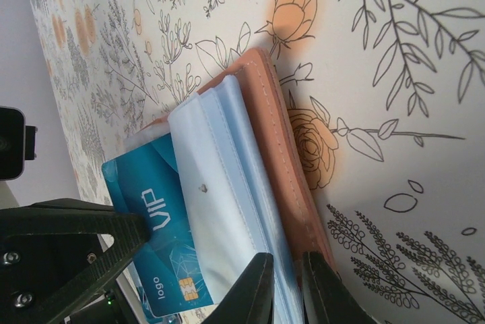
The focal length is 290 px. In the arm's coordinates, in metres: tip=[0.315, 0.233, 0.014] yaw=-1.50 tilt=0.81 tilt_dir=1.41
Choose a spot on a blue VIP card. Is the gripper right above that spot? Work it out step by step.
Blue VIP card: pixel (141, 173)
Where the gripper would land: (292, 267)
Offset right in the picture ≈ -0.090 m
Offset up in the picture ≈ 0.015 m
Picture right, in the arm's axes = (cos(yaw), sin(yaw)) = (cos(-1.50), sin(-1.50)) = (0.071, -0.997)
Picture up, in the arm's axes = (-sin(yaw), cos(yaw)) = (0.997, 0.071)
Move = offset right * picture right + offset up * picture up = -0.090 * (0.071, -0.997) + 0.015 * (0.997, 0.071) = (0.009, 0.091) m
Goal = tip + move = (0.315, 0.233) + (0.009, 0.091) = (0.324, 0.324) m
Distance to move = sqrt(0.009^2 + 0.091^2) = 0.091 m
Lined up (within 0.02 m)? 0.091 >= 0.02, so no
